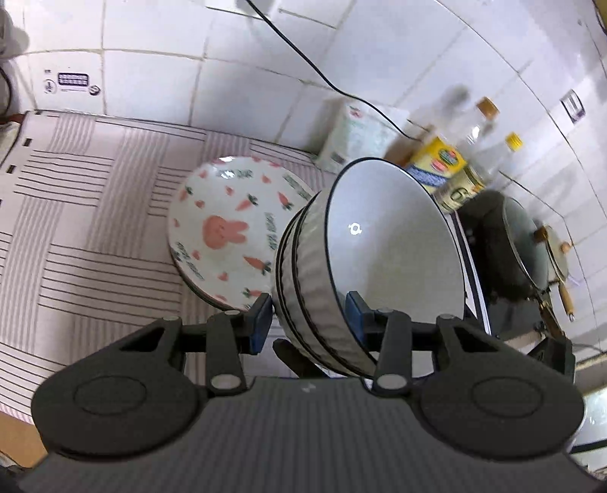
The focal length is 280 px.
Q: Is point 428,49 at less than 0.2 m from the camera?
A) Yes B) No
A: B
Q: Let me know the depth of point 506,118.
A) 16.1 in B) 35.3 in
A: A
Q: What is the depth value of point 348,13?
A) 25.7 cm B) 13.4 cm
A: A
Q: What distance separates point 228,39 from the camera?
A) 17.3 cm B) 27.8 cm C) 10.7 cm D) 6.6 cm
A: B
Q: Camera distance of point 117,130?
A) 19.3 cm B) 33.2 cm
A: B
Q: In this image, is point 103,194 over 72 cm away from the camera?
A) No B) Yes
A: A
